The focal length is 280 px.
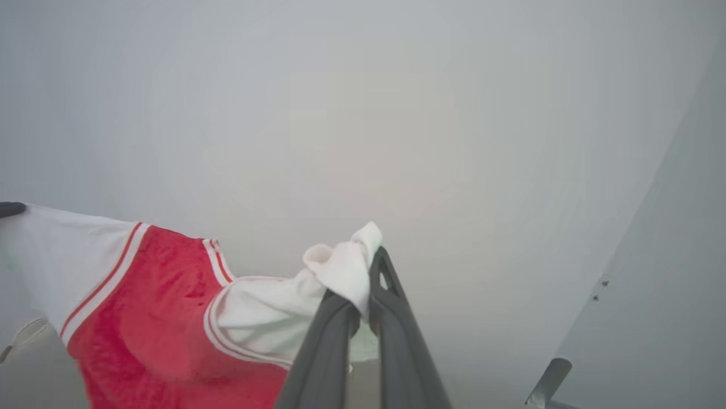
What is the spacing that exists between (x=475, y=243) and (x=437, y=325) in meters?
0.217

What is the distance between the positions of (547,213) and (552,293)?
161mm

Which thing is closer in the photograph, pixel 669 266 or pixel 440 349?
pixel 669 266

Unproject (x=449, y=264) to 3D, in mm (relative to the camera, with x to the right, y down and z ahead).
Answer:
(161, 113, 525)

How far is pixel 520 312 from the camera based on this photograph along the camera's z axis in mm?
526

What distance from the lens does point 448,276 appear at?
1.762ft

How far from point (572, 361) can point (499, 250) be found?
35.3 centimetres

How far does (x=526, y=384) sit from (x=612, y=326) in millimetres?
212

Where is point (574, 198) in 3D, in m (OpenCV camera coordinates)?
(0.311, -0.008, 0.410)

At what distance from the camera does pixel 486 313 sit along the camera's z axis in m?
0.549

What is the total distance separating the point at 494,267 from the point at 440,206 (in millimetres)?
151

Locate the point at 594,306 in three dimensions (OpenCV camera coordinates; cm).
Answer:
(44.0, 19.4, 52.3)

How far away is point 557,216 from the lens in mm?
431

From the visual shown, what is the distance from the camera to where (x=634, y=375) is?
564mm

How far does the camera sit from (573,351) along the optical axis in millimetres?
580

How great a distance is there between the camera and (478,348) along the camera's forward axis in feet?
1.945

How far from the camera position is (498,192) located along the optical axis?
44.2 centimetres

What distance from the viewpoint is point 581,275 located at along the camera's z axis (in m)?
0.461

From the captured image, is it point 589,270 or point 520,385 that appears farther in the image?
point 520,385

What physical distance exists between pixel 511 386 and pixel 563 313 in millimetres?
237
